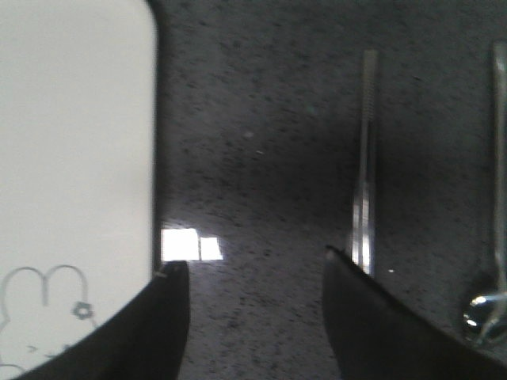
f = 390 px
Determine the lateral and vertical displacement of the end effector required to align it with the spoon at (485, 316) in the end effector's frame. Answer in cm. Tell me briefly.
It's 13.6 centimetres right and 8.7 centimetres down.
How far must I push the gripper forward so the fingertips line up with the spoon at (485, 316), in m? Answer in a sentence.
For the fingertips to be even with the spoon at (485, 316), the arm must advance 0.094 metres.
